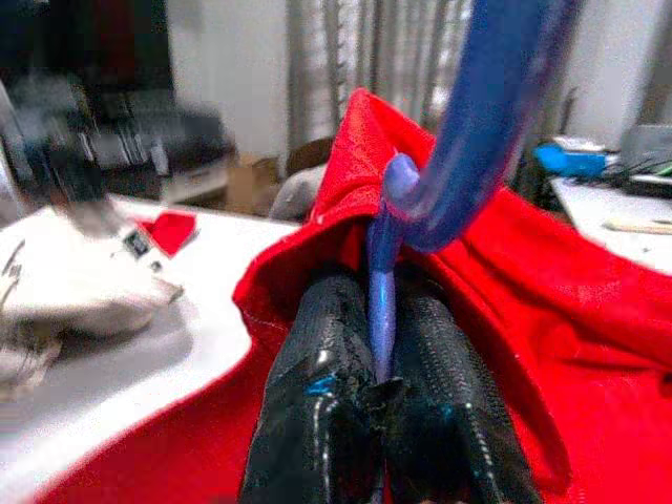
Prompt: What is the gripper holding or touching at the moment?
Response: It has a blue plastic hanger-like piece between its fingers, next to red fabric.

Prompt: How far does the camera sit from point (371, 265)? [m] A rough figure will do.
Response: Around 0.07m

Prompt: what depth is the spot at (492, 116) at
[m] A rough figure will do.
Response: Around 0.05m

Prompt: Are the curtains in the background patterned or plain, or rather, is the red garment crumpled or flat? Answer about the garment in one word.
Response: Crumpled

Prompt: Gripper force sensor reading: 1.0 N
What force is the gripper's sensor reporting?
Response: 1.0 N

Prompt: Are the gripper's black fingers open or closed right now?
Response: Nearly closed

